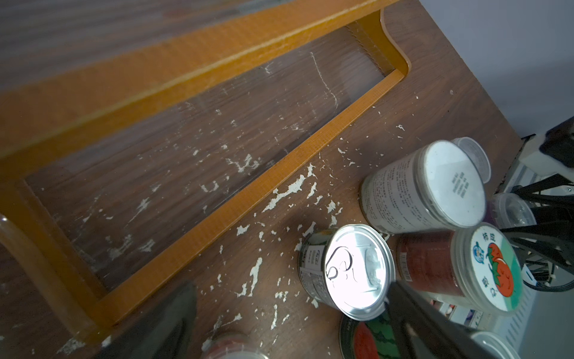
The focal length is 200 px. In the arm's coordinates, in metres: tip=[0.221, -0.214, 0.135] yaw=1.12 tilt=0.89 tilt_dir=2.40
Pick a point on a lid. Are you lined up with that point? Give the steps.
Lid: pixel (359, 264)
Spot straight below the gripper: (249, 274)
Offset right in the picture ≈ 0.089 m
Offset up in the picture ≈ 0.009 m
Picture right, in the arm's axes = (cos(yaw), sin(yaw)) = (cos(1.12), sin(1.12)) = (0.436, 0.900)
Picture up, in the arm's axes = (-sin(yaw), cos(yaw)) = (-0.900, 0.436)
Move = offset right × picture right + offset up × picture up = 0.089 × (0.436, 0.900) + 0.009 × (-0.900, 0.436) = (0.031, 0.084) m
Goal = tip + move = (0.221, -0.214) + (0.031, 0.084) = (0.252, -0.130) m
Length of the move = √(0.031² + 0.084²) = 0.090 m
Lined up (within 0.02 m)? 0.090 ≥ 0.02, so no
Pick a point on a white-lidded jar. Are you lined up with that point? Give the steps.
White-lidded jar: pixel (425, 193)
Spot straight below the gripper: (249, 274)
Offset right in the picture ≈ 0.146 m
Offset up in the picture ≈ 0.066 m
Picture right, in the arm's axes = (cos(yaw), sin(yaw)) = (cos(1.12), sin(1.12)) = (0.436, 0.900)
Picture up, in the arm's axes = (-sin(yaw), cos(yaw)) = (-0.900, 0.436)
Move = offset right × picture right + offset up × picture up = 0.146 × (0.436, 0.900) + 0.066 × (-0.900, 0.436) = (0.004, 0.160) m
Goal = tip + move = (0.221, -0.214) + (0.004, 0.160) = (0.225, -0.054) m
Length of the move = √(0.004² + 0.160²) = 0.160 m
Lined up (within 0.02 m)? 0.160 ≥ 0.02, so no
